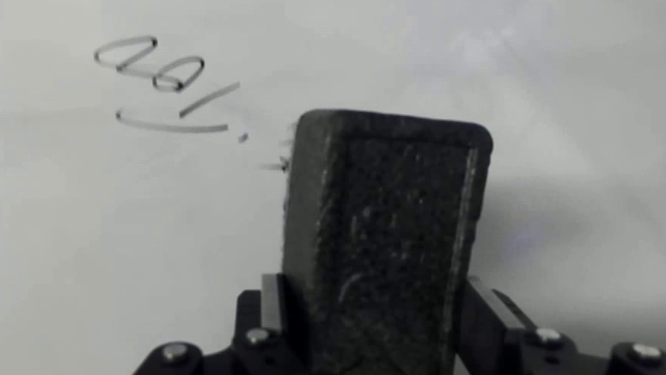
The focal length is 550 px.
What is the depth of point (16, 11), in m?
0.218
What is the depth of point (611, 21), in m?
0.331
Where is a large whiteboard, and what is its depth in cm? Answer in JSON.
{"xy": [26, 238], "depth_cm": 19.4}
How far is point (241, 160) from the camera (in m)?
0.227
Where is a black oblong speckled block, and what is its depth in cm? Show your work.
Pixel: (385, 189)
Endpoints: (284, 247), (465, 277)
Size in the image = sqrt((465 - 284)^2 + (277 - 247)^2) = 183 px
Real size: about 5.0 cm
Depth = focal length * real size / size in the image = 550 * 5.0 / 183 = 15.0 cm
